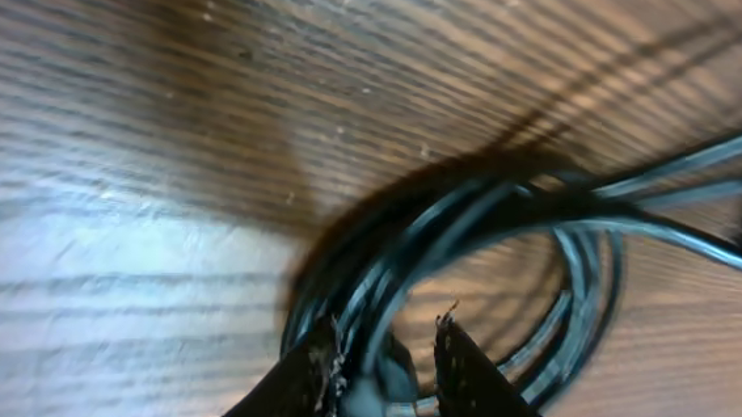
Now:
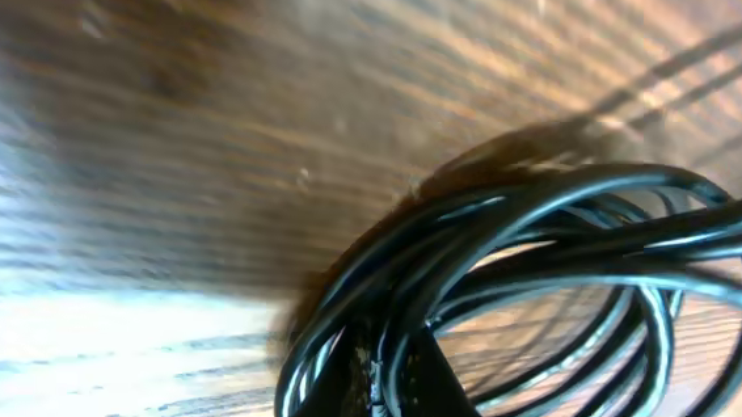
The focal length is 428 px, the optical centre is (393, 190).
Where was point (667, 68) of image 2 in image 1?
[627, 58]
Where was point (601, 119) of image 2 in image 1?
[574, 101]
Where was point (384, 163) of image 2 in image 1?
[395, 126]
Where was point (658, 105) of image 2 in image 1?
[623, 89]
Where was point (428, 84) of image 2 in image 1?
[428, 62]
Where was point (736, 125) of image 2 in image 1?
[701, 114]
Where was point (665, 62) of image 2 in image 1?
[624, 53]
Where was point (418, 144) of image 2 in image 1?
[422, 112]
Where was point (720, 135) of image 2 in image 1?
[687, 123]
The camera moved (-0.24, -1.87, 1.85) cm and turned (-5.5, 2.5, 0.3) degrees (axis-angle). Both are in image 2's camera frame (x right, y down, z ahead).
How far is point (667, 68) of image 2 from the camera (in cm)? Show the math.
In image 1: (627, 58)
Lens distortion: small
With the camera's turn undone = (627, 58) rotated by (5.5, -2.5, -0.3) degrees = (610, 14)
Shift in x = 610 − 667 = -57 px
Pixels from centre = 610 − 393 = 217 px
Depth = (focal length × move right − pixels from centre × move ahead) / shift = (428 × (-0.24) − 217 × 1.85) / (-57) = (-102.72 − 401.45) / (-57) = -504.17 / (-57) = 8.8 cm
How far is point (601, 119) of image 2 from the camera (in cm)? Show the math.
In image 1: (574, 101)
Lens distortion: small
With the camera's turn undone = (574, 101) rotated by (5.5, -2.5, -0.3) degrees = (556, 58)
Shift in y = 58 − 119 = -61 px
Pixels from centre = 58 − 190 = -132 px
Depth = (focal length × move down − pixels from centre × move ahead) / shift = (428 × (-1.87) − (-132) × 1.85) / (-61) = (-800.36 − (-244.2)) / (-61) = -556.16 / (-61) = 9.1 cm
